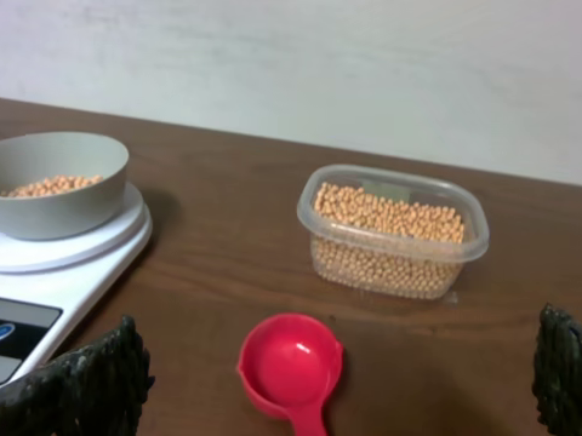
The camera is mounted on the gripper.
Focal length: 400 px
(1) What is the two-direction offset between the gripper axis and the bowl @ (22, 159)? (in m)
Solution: left by 0.270 metres / down by 0.024 metres
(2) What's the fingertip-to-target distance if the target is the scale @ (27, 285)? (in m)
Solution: 0.292 metres
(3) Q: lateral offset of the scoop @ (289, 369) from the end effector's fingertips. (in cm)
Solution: left by 3.0 centimetres
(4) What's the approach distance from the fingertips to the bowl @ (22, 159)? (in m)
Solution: 0.254 metres
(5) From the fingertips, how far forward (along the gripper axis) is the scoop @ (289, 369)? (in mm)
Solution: 125 millimetres
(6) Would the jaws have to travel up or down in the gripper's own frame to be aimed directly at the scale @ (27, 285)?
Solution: down
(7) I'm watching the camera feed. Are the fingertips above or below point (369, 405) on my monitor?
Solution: above
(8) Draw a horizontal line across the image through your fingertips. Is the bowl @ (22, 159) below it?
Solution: no
